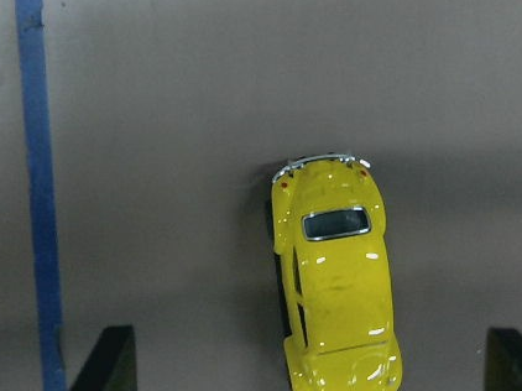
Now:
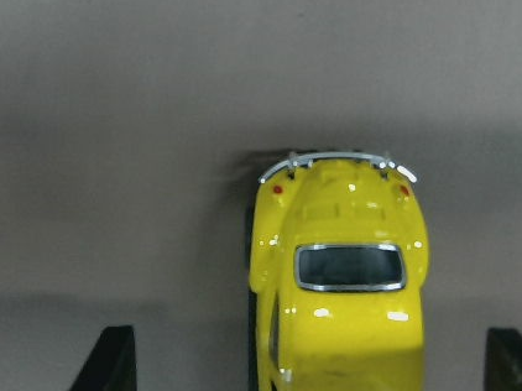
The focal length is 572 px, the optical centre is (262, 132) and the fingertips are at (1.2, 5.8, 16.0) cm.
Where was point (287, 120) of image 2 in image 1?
[283, 141]
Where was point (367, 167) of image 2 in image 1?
[338, 162]
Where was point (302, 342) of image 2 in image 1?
[314, 275]
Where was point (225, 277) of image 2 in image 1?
[257, 253]
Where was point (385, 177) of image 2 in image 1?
[350, 167]
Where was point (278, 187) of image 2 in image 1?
[284, 183]
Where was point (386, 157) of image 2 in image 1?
[349, 154]
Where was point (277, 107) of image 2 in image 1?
[276, 133]
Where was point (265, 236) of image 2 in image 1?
[281, 216]
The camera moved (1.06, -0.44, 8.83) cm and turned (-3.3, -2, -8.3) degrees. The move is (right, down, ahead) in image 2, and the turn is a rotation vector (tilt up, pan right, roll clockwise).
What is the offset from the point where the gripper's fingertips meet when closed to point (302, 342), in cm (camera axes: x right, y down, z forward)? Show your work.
In image 1: (314, 275)
Lens distortion: small
With the camera's turn undone = (314, 275) rotated by (3.3, 2, 8.3) degrees = (315, 248)
Disparity in y = 248 - 342 = -94 px
Pixels from centre = 248 - 132 = 116 px
Depth = (focal length × move down - pixels from centre × move ahead) / disparity = (572 × (-0.44) - 116 × 8.83) / (-94) = (-251.68 - 1024.28) / (-94) = -1275.96 / (-94) = 13.6 cm
Right of the camera = (x - centre x) × depth / focal length = (302 - 262) × 13.6 / 572 = 1.0 cm
Down from the camera = (y - centre y) × depth / focal length = (342 - 132) × 13.6 / 572 = 5.0 cm
Offset = (right, down, depth) - fingertips = (1.0, 5.0, 13.6) - (1.2, 5.8, 16.0) = (-0.2, -0.8, -2.4) cm
Between the fingers? maybe
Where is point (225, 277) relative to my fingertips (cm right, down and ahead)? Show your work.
In image 1: (257, 253)
Lens distortion: small
With the camera's turn undone = (257, 253) rotated by (3.3, 2, 8.3) degrees = (262, 219)
Disparity in y = 219 - 277 = -58 px
Pixels from centre = 219 - 132 = 87 px
Depth = (focal length × move down - pixels from centre × move ahead) / disparity = (572 × (-0.44) - 87 × 8.83) / (-58) = (-251.68 - 768.21) / (-58) = -1019.89 / (-58) = 17.6 cm
Right of the camera = (x - centre x) × depth / focal length = (225 - 262) × 17.6 / 572 = -1.1 cm
Down from the camera = (y - centre y) × depth / focal length = (277 - 132) × 17.6 / 572 = 4.5 cm
Offset = (right, down, depth) - fingertips = (-1.1, 4.5, 17.6) - (1.2, 5.8, 16.0) = (-2.3, -1.3, 1.6) cm
Between the fingers? no
